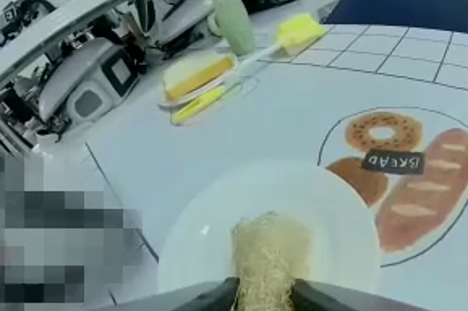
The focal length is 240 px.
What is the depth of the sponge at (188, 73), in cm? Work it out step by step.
Physical size ≈ 10.9 cm
Endpoints: (163, 87), (226, 53)
Apparent size = √((226 − 163)² + (87 − 53)²) = 72 px
Distance from the camera = focal length × physical size / apparent size = 240 × 10.9 / 72 = 36.3 cm
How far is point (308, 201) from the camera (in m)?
0.17
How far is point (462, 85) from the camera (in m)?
0.21
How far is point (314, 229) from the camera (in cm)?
16.0
